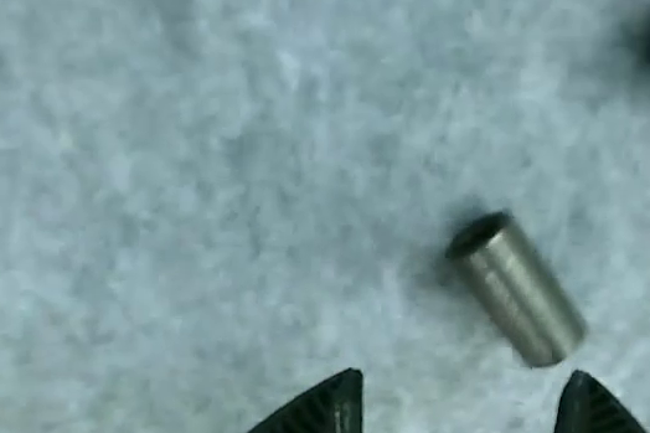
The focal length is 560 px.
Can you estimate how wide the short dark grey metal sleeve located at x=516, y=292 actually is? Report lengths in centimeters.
1.7 centimeters
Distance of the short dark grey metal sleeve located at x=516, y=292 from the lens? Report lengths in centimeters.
12.2 centimeters
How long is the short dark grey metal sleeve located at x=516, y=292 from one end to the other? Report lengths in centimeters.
3.8 centimeters
